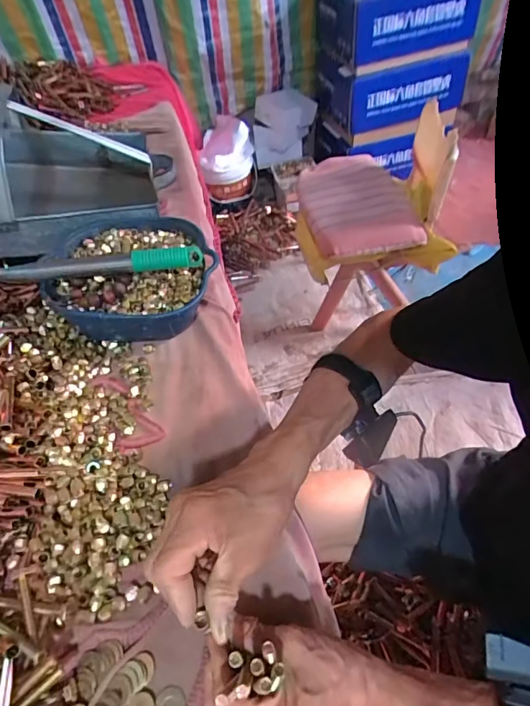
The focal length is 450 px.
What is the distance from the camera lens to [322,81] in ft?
5.37

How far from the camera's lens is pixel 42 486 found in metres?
0.47

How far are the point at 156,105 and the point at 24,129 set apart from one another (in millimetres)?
503

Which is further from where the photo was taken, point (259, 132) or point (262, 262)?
point (259, 132)

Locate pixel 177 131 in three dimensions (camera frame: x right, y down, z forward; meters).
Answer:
(-0.220, -0.555, 1.122)

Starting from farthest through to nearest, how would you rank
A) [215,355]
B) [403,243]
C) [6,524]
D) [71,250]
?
1. [403,243]
2. [71,250]
3. [215,355]
4. [6,524]

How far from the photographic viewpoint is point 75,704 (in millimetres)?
370

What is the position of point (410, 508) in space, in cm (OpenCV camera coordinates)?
(17.0, 18.2, 52.4)

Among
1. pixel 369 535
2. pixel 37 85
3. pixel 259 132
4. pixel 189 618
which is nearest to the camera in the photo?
pixel 189 618

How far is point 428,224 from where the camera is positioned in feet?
3.29

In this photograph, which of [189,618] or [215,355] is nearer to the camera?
[189,618]

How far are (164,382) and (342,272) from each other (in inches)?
25.16

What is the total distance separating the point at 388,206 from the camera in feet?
3.50

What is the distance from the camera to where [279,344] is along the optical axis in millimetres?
1251

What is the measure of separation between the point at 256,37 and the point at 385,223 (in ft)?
3.20

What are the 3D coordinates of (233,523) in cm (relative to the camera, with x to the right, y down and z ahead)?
(-2.3, 12.2, 32.1)

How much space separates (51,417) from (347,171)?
102.2 cm

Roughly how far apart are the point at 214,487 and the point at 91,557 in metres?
0.19

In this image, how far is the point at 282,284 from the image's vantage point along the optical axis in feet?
4.60

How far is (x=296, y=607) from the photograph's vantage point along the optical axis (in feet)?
1.37

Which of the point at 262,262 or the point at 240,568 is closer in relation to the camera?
the point at 240,568

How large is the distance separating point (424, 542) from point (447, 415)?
578 millimetres

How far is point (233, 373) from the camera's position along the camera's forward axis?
0.59m
